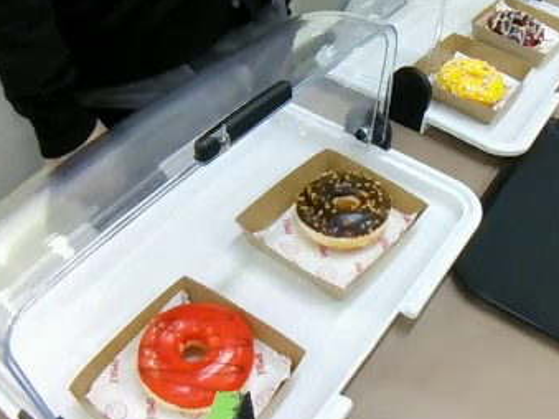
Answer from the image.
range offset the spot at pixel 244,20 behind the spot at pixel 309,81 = 308 mm
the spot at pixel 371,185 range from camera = 595 mm
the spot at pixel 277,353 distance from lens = 474 mm
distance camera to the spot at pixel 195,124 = 406 mm
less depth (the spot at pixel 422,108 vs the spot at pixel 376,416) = The spot at pixel 376,416
